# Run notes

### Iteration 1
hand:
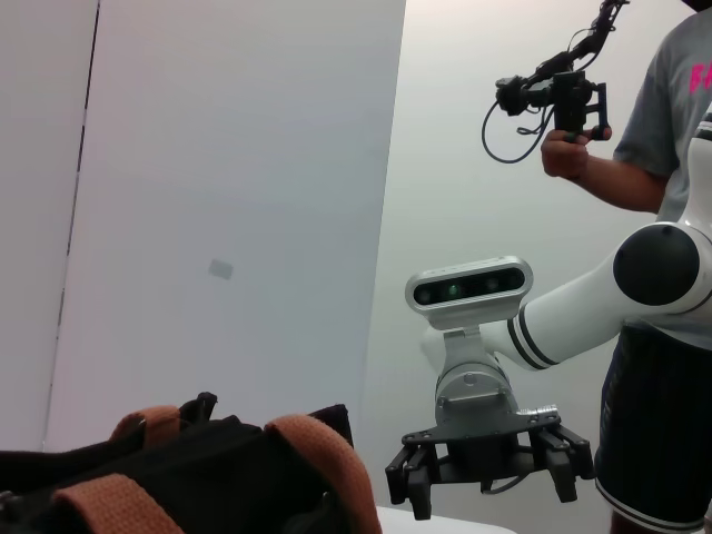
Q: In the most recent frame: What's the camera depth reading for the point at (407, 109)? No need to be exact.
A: 273 centimetres

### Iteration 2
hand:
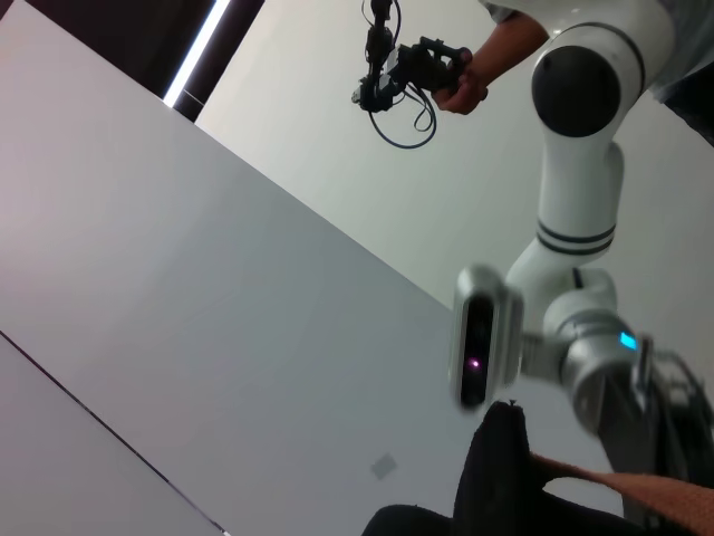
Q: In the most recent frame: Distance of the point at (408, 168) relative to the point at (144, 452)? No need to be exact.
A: 200 centimetres

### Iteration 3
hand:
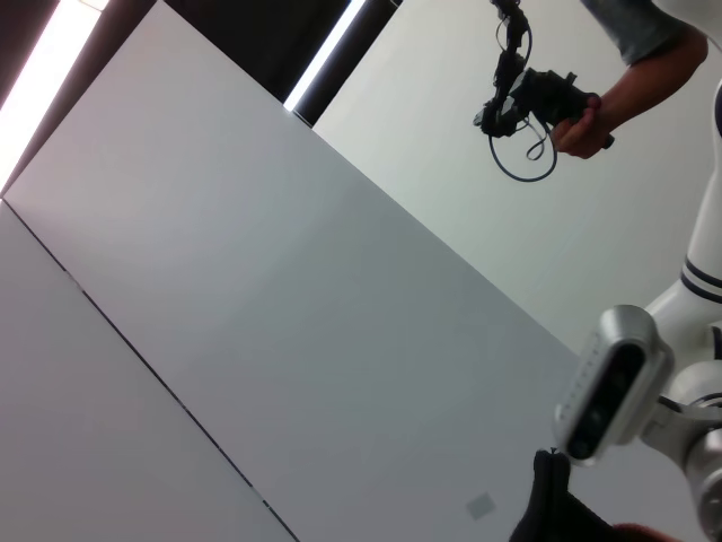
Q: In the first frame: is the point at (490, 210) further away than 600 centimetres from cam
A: no
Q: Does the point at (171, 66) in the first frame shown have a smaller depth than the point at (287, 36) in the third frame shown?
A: yes
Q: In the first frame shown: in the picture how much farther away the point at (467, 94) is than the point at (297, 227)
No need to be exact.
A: 183 centimetres
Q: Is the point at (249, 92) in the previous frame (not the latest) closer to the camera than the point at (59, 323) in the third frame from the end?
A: no
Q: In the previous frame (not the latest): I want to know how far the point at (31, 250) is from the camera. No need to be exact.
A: 98 centimetres
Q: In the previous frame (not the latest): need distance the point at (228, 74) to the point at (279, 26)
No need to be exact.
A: 31 centimetres
